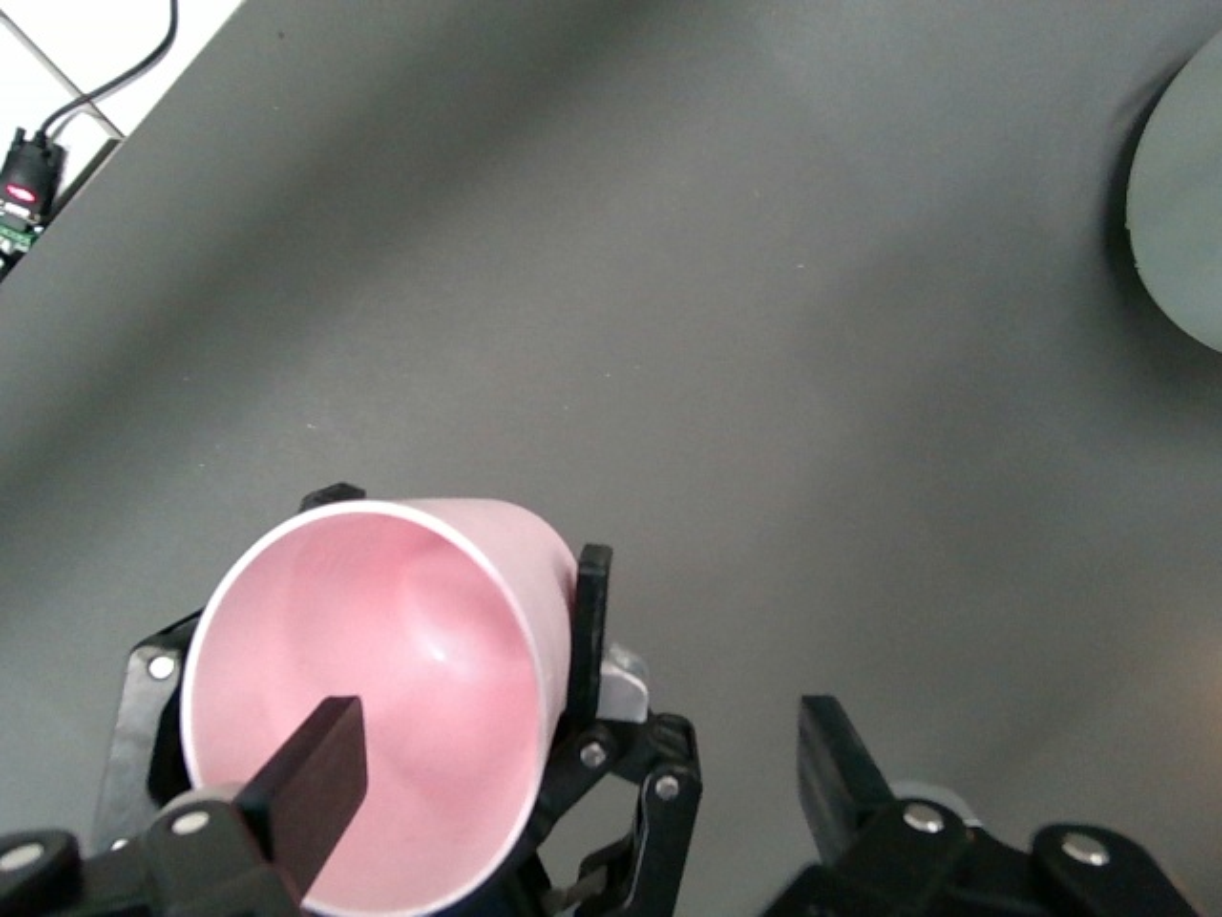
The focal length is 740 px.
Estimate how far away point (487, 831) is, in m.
0.186
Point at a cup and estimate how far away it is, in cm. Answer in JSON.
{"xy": [426, 610], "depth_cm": 24.6}
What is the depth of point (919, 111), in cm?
51.5
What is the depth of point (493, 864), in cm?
17.0
